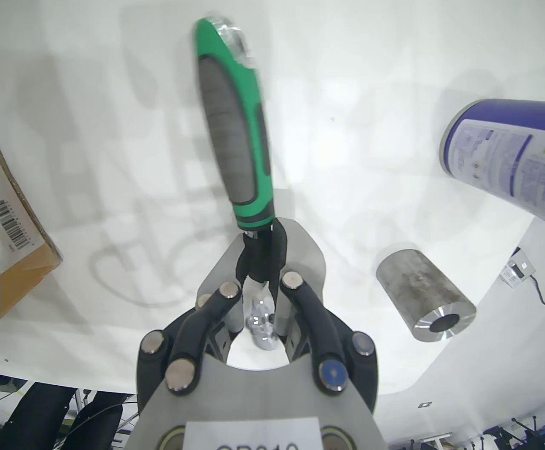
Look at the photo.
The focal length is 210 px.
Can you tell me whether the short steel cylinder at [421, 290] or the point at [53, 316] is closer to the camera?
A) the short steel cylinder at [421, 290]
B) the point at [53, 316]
A
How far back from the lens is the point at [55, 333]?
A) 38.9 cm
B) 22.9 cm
B
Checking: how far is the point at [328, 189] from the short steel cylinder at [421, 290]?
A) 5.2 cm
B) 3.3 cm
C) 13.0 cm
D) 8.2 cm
D
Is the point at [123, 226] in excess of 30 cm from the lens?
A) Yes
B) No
B
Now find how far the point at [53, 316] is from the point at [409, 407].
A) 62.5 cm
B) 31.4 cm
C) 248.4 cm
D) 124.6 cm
C
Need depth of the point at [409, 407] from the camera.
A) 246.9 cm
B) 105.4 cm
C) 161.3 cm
C
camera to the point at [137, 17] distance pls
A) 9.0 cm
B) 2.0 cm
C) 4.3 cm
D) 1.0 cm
A
